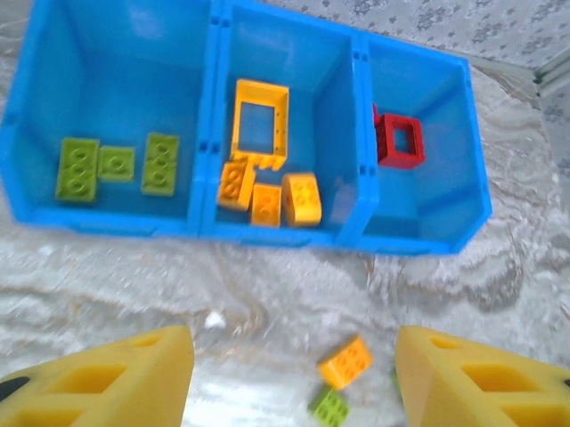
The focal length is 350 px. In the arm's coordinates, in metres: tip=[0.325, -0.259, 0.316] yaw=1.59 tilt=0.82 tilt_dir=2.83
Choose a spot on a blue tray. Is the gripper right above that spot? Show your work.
Blue tray: at (207, 133)
Where the gripper would land: (199, 333)
Gap right in the picture: about -0.017 m (measured in the arm's xy plane; from this camera angle, the point appears right of the landing spot)
Gap up in the picture: about 0.165 m
Picture right, in the arm's axes = (cos(yaw), sin(yaw)) = (cos(1.59), sin(1.59)) = (-0.019, 1.000)
Picture up, in the arm's axes = (-sin(yaw), cos(yaw)) = (-1.000, -0.019)
Move = gap right * picture right + gap up * picture up = -0.017 * (-0.019, 1.000) + 0.165 * (-1.000, -0.019) = (-0.165, -0.020) m
Target = tip + move = (0.325, -0.259) + (-0.165, -0.020) = (0.160, -0.279) m
Length of the move = sqrt((-0.165)^2 + (-0.020)^2) = 0.166 m
Lined up (within 0.02 m)? 0.166 >= 0.02, so no
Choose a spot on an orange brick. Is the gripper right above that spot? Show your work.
Orange brick: at (346, 362)
Where the gripper would land: (199, 333)
Gap right in the picture: about 0.156 m
Gap up in the picture: about -0.030 m
Picture right, in the arm's axes = (cos(yaw), sin(yaw)) = (cos(1.59), sin(1.59)) = (-0.019, 1.000)
Picture up, in the arm's axes = (-sin(yaw), cos(yaw)) = (-1.000, -0.019)
Move = gap right * picture right + gap up * picture up = 0.156 * (-0.019, 1.000) + (-0.030) * (-1.000, -0.019) = (0.027, 0.157) m
Target = tip + move = (0.325, -0.259) + (0.027, 0.157) = (0.352, -0.102) m
Length of the move = sqrt(0.027^2 + 0.157^2) = 0.159 m
Lined up (within 0.02 m)? 0.159 >= 0.02, so no
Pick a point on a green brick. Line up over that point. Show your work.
Green brick: at (329, 408)
Where the gripper would land: (199, 333)
Gap right in the picture: about 0.137 m
Gap up in the picture: about -0.075 m
Picture right, in the arm's axes = (cos(yaw), sin(yaw)) = (cos(1.59), sin(1.59)) = (-0.019, 1.000)
Picture up, in the arm's axes = (-sin(yaw), cos(yaw)) = (-1.000, -0.019)
Move = gap right * picture right + gap up * picture up = 0.137 * (-0.019, 1.000) + (-0.075) * (-1.000, -0.019) = (0.072, 0.138) m
Target = tip + move = (0.325, -0.259) + (0.072, 0.138) = (0.397, -0.121) m
Length of the move = sqrt(0.072^2 + 0.138^2) = 0.156 m
Lined up to begin with (within 0.02 m)? 0.156 >= 0.02, so no
